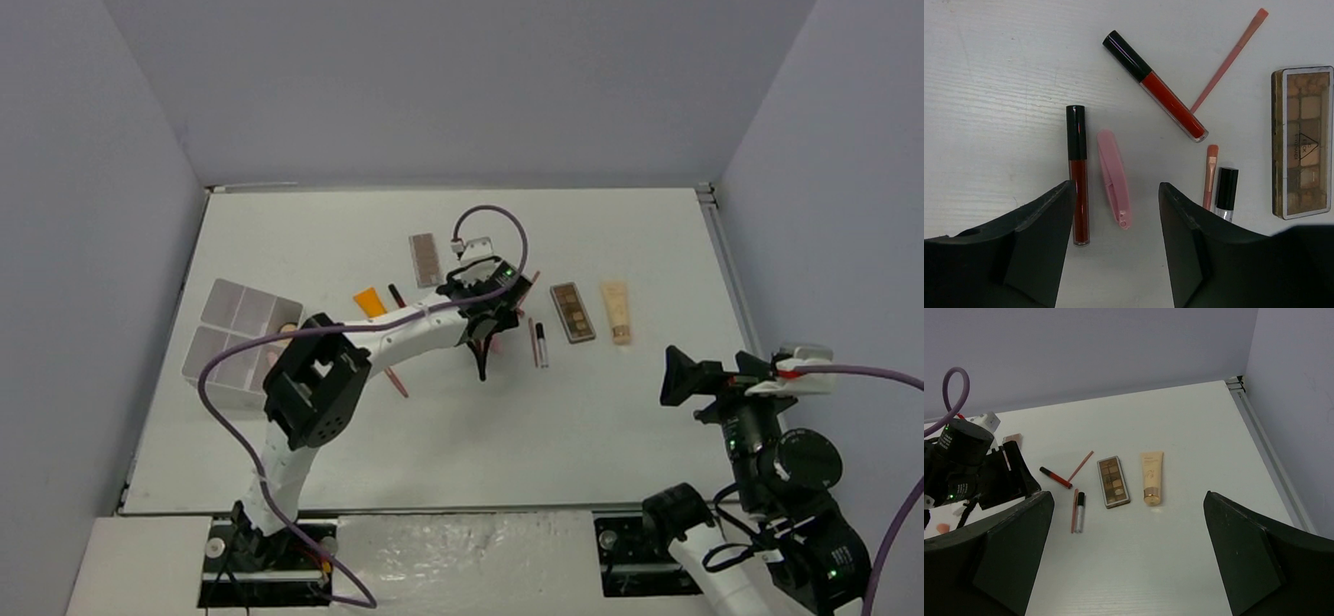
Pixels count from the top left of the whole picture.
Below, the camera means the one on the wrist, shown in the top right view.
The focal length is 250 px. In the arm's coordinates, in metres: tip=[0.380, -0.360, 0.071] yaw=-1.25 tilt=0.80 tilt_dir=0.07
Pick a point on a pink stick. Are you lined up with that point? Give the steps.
Pink stick: pixel (1115, 178)
Spot straight below the gripper: (1106, 174)
Gap right in the image ≈ 0.006 m
Gap up in the image ≈ -0.003 m
Image right, in the arm's axes = (cos(yaw), sin(yaw)) = (cos(-1.25), sin(-1.25)) = (0.315, -0.949)
Image up, in the arm's axes = (-sin(yaw), cos(yaw)) = (0.949, 0.315)
Move = gap right · image right + gap up · image up = 0.006 · (0.315, -0.949) + (-0.003) · (0.949, 0.315) = (-0.001, -0.007) m
New position = tip + move = (0.380, -0.360) + (-0.001, -0.007) = (0.379, -0.367) m
Distance to move = √((-0.001)² + (-0.007)²) = 0.007 m
Lined up (within 0.02 m)? 0.007 < 0.02, so yes
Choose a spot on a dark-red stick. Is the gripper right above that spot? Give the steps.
Dark-red stick: pixel (1077, 173)
Spot straight below the gripper: (1106, 174)
Gap right in the image ≈ -0.022 m
Gap up in the image ≈ 0.003 m
Image right, in the arm's axes = (cos(yaw), sin(yaw)) = (cos(-1.25), sin(-1.25)) = (0.315, -0.949)
Image up, in the arm's axes = (-sin(yaw), cos(yaw)) = (0.949, 0.315)
Move = gap right · image right + gap up · image up = -0.022 · (0.315, -0.949) + 0.003 · (0.949, 0.315) = (-0.004, 0.022) m
New position = tip + move = (0.380, -0.360) + (-0.004, 0.022) = (0.376, -0.338) m
Distance to move = √((-0.004)² + 0.022²) = 0.022 m
Lined up (within 0.02 m)? 0.022 ≥ 0.02, so no
